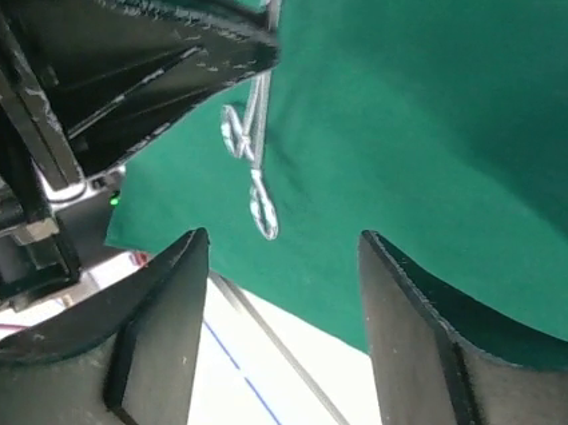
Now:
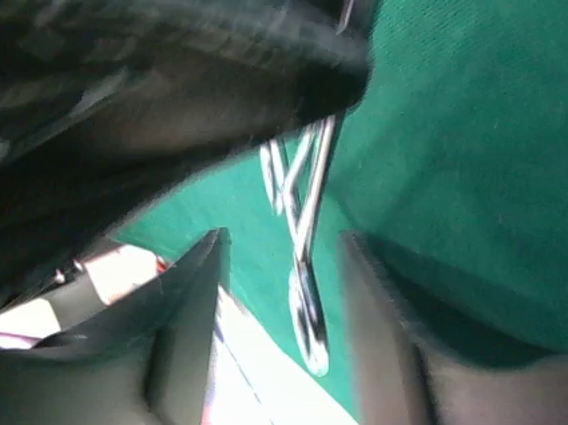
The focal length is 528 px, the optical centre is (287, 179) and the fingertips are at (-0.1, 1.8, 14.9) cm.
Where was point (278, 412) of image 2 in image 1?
[254, 368]
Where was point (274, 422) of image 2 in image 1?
[252, 381]
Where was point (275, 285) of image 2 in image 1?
[245, 236]
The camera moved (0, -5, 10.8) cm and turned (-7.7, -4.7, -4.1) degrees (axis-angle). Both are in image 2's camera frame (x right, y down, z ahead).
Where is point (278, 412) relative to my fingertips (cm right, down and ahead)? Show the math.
Match in image 1: (254, 368)
Lens distortion: small
With the camera's turn undone = (254, 368) rotated by (7.7, 4.7, 4.1) degrees = (287, 290)
Disparity in y = 290 - 412 = -122 px
Pixels from centre = 290 - 179 = 111 px
Depth = (focal length * move down - pixels from centre * move ahead) / disparity = (528 * (-5) - 111 * 10.8) / (-122) = (-2640 - 1198.8) / (-122) = -3838.8 / (-122) = 31.5 cm
Right of the camera = (x - centre x) * depth / focal length = (278 - 287) * 31.5 / 528 = -0.5 cm
Down from the camera = (y - centre y) * depth / focal length = (412 - 179) * 31.5 / 528 = 13.9 cm
Offset = (right, down, depth) - fingertips = (-0.5, 13.9, 31.5) - (-0.1, 1.8, 14.9) = (-0.4, 12.1, 16.6) cm
Between the fingers? no
